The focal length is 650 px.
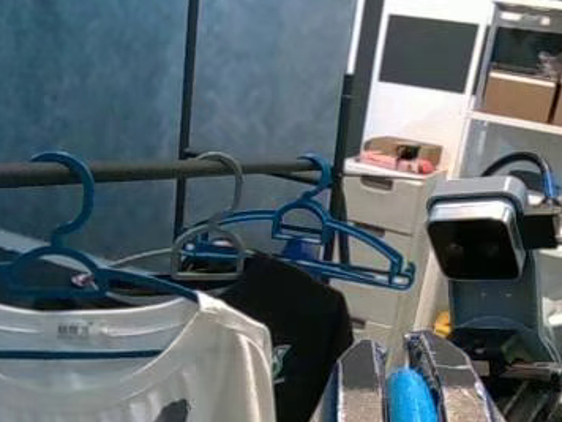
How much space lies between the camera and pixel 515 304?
1.038ft

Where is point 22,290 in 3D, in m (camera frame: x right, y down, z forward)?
(-0.192, 0.060, 0.496)

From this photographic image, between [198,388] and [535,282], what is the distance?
1.037ft

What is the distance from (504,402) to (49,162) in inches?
13.86

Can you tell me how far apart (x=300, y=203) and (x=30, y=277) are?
407mm

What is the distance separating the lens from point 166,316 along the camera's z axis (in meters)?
0.525

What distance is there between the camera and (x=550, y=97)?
69.43 inches

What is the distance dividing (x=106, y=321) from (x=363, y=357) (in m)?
0.448

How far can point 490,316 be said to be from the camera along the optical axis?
12.73 inches

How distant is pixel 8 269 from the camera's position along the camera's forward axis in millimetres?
491

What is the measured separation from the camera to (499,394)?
30.9cm

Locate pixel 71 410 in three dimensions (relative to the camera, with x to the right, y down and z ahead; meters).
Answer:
(-0.160, 0.154, 0.496)

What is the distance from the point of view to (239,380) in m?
0.542

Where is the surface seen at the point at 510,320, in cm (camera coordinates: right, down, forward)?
(12.0, 5.7, 31.9)

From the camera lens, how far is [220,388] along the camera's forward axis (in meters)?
0.539

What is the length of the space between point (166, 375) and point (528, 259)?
32.1 cm

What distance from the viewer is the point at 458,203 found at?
31.1cm

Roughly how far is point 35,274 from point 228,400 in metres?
0.186
